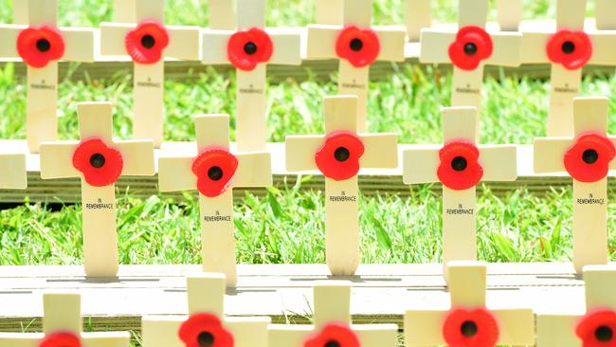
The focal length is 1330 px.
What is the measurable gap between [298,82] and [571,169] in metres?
1.95

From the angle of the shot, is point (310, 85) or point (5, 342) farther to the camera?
point (310, 85)

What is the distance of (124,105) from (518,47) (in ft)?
5.05

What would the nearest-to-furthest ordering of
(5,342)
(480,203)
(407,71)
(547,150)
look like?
(5,342) → (547,150) → (480,203) → (407,71)

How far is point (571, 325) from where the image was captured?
2.82 meters

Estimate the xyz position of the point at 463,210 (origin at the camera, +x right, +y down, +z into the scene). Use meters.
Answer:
(0.39, 0.09, 3.32)

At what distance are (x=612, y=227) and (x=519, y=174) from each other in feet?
1.09

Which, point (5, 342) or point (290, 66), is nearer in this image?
point (5, 342)

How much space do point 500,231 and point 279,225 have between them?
25.4 inches

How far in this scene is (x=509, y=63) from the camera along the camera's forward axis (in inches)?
164

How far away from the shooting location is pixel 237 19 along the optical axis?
13.3ft

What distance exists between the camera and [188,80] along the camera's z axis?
16.8 feet

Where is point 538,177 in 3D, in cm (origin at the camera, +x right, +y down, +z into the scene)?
(71, 1, 409)

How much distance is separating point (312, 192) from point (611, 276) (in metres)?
1.42

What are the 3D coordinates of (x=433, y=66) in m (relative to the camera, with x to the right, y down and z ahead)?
(0.48, -0.40, 5.05)

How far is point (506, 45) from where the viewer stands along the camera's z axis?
13.6 ft

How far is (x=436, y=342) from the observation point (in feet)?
9.55

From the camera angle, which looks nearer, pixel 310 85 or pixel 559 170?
pixel 559 170

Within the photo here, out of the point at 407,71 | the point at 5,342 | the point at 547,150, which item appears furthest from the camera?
the point at 407,71

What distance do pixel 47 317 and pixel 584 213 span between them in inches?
54.4

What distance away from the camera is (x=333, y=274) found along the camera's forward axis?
11.4 feet

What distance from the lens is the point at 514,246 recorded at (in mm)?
3789

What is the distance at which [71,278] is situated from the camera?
11.3ft
